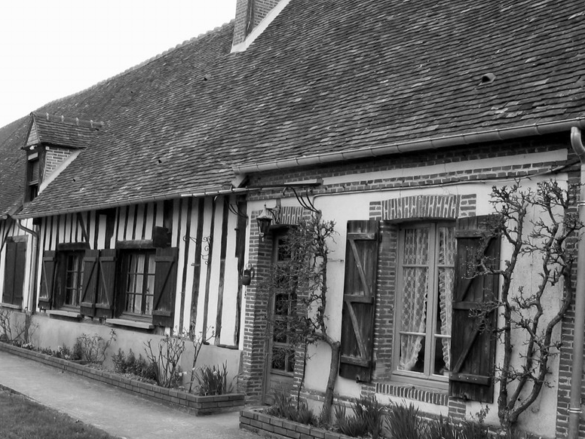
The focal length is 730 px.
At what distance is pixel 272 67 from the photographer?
42.0 ft

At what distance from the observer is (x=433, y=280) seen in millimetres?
7792

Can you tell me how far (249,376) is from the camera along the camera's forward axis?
9934mm

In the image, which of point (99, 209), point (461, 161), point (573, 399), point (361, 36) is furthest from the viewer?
point (99, 209)

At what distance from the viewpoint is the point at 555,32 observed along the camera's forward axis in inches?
312

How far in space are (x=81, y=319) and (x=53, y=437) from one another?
707 centimetres

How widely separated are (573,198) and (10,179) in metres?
17.2

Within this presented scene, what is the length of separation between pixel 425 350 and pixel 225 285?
12.4 feet

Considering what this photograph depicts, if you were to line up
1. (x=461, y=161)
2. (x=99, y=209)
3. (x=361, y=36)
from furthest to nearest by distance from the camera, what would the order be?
(x=99, y=209) > (x=361, y=36) > (x=461, y=161)

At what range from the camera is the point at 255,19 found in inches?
582

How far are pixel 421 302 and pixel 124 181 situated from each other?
23.5 ft

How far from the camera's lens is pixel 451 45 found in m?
9.24

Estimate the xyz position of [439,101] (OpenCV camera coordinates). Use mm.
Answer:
(1617, -1303, 8187)

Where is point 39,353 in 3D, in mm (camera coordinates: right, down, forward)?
(-4948, 2618, 14052)

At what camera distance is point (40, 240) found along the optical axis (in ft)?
53.9

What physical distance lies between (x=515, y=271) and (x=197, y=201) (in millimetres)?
5750

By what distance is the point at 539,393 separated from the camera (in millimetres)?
6512

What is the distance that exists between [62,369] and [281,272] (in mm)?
6033

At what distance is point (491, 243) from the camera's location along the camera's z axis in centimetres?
703

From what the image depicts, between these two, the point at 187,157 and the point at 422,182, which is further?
the point at 187,157

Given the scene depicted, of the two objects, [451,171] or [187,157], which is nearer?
[451,171]

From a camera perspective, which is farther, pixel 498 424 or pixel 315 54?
pixel 315 54

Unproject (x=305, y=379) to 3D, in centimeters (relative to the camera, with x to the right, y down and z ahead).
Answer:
(16, 195, 892)
